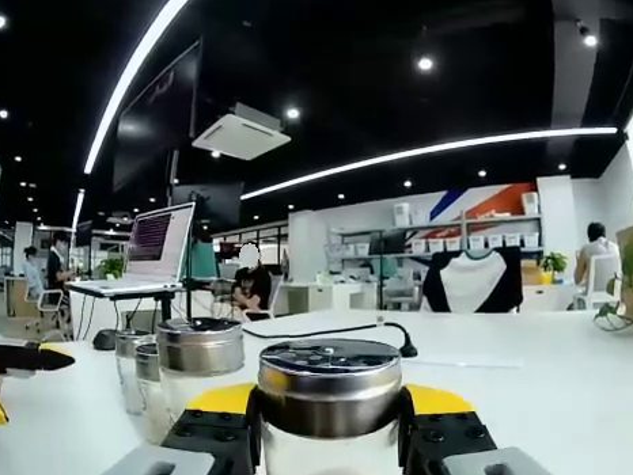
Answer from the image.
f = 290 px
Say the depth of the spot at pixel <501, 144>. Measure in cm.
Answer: About 374.9 cm
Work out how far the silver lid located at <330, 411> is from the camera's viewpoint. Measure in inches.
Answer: About 3.0 in
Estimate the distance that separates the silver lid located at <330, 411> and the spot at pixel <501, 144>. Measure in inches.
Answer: About 195.9 in
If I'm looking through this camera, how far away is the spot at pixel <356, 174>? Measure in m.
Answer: About 5.448 m
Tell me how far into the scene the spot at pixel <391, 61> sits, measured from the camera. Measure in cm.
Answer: About 249.5 cm
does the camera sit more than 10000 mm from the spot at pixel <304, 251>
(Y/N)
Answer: N
